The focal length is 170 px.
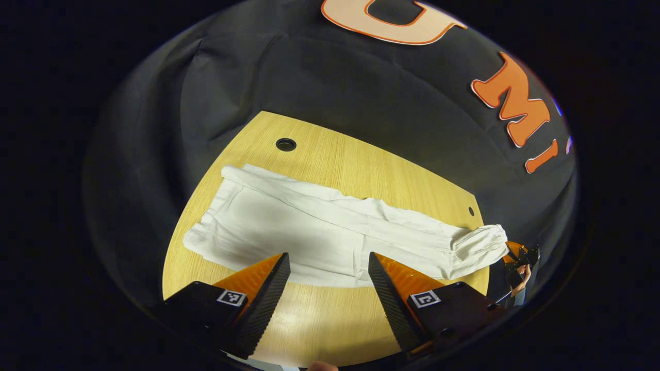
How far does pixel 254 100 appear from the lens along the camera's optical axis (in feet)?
1.363

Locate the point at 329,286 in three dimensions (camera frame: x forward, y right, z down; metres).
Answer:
(0.243, 0.001, 0.198)

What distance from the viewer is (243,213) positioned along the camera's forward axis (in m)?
0.276

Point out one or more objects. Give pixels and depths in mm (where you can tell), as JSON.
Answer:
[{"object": "gathered ribbed cuffs", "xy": [482, 244]}, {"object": "wooden table", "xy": [350, 159], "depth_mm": 486}]

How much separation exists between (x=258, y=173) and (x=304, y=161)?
13.0 centimetres

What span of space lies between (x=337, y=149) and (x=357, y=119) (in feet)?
0.409

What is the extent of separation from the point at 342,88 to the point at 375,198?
0.347m

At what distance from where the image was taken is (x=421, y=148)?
1.676 feet

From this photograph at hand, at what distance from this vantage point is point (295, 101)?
434 mm

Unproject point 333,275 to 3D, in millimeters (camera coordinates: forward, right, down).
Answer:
(257, 8, 180)

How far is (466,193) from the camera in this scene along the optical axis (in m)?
0.677

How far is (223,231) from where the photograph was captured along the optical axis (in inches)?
9.30

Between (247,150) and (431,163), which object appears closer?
(247,150)

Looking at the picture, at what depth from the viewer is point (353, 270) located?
27.3 centimetres

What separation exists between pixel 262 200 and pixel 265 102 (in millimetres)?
375

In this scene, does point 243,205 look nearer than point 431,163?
Yes

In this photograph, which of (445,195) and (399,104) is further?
(445,195)

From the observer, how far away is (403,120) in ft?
1.384
